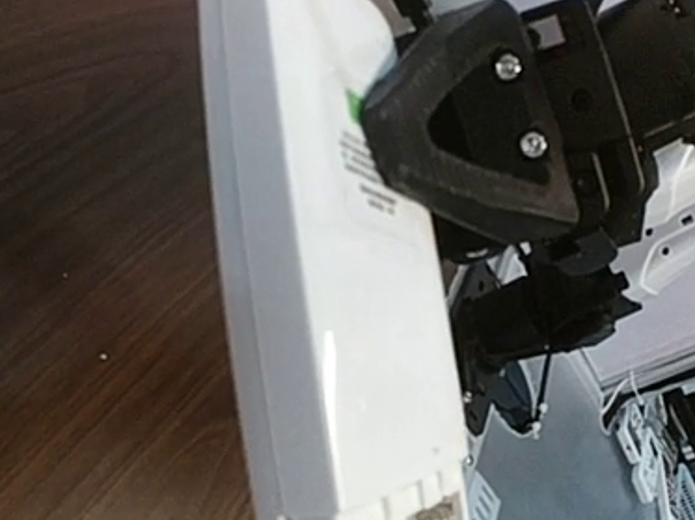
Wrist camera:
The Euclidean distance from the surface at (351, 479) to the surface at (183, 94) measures thirty-six centimetres.
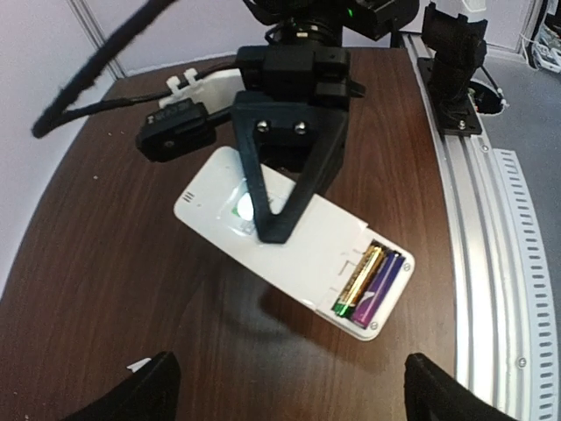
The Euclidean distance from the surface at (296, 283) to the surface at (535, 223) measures thirty-three centimetres.
